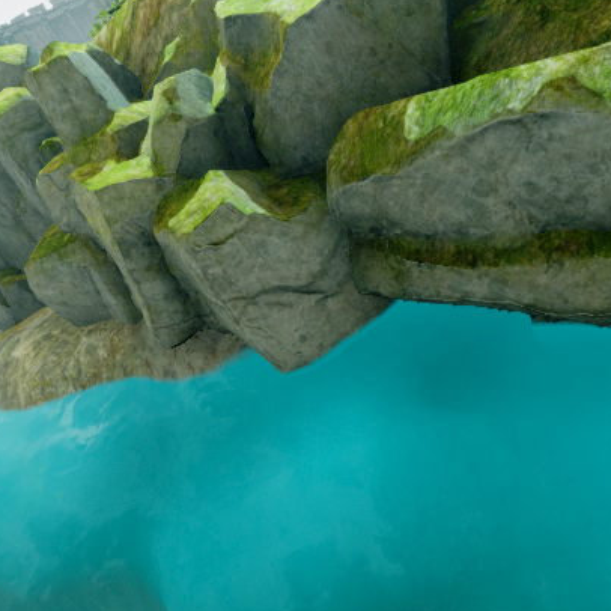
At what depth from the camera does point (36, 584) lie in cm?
1517

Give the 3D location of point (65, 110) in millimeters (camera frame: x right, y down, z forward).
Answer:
(-6112, -4891, 13259)

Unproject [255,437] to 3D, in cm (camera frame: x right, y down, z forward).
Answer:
(-124, 333, 1179)

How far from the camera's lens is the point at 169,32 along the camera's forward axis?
14697 mm

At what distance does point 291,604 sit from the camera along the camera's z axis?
1009 cm

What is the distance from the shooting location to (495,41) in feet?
33.6

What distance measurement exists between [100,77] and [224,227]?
283 inches

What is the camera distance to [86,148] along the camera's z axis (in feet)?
43.2

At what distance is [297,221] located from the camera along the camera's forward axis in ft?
34.3

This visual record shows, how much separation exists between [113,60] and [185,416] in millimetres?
10432

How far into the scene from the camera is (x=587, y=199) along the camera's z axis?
7445mm

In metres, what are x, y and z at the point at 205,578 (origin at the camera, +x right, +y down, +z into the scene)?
(-2.31, 6.36, 10.68)

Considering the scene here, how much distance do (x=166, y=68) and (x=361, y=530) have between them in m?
13.2

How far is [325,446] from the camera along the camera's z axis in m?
10.4

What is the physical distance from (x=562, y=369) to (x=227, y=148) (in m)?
9.03

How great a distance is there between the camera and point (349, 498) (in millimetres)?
10052

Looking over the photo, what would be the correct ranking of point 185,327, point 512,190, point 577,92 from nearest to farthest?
point 577,92 → point 512,190 → point 185,327

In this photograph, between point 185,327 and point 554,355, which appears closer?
point 554,355

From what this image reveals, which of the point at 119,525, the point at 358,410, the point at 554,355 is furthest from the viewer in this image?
the point at 119,525

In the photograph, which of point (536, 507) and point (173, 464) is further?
point (173, 464)

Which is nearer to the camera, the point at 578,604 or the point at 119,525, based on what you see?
the point at 578,604

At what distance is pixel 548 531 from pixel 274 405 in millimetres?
6666

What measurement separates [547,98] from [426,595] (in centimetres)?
963
